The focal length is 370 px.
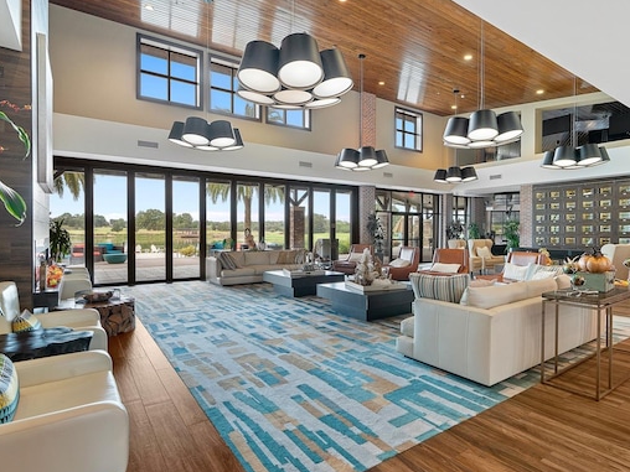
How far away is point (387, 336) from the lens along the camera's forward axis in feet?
15.4

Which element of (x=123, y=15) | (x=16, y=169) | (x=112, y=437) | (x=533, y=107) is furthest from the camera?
(x=533, y=107)

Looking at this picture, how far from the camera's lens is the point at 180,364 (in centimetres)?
379

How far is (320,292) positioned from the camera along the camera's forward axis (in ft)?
20.6

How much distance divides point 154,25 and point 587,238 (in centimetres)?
1277

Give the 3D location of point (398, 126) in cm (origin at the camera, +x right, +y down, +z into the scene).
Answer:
(296, -384, 1311)

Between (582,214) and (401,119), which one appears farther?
(401,119)

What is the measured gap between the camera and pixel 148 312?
6.08 meters

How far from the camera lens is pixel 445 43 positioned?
7.86 metres

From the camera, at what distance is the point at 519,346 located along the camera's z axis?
339 centimetres

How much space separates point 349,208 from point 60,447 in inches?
457

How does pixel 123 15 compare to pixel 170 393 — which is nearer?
pixel 170 393

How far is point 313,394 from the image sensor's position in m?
3.11

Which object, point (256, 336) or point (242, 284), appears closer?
point (256, 336)

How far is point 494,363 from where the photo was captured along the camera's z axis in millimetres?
3150

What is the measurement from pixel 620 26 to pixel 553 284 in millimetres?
2363

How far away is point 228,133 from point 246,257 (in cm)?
359

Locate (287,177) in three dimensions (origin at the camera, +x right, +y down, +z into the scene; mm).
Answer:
(-788, -1667, 10722)

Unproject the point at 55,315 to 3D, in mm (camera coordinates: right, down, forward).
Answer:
(-2357, 721, 3456)

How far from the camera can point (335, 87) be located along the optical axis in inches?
176

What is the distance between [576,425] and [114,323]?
498 centimetres

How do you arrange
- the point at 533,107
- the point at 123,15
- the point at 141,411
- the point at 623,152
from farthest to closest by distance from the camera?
the point at 533,107, the point at 623,152, the point at 123,15, the point at 141,411

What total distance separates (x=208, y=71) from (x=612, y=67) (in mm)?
8233
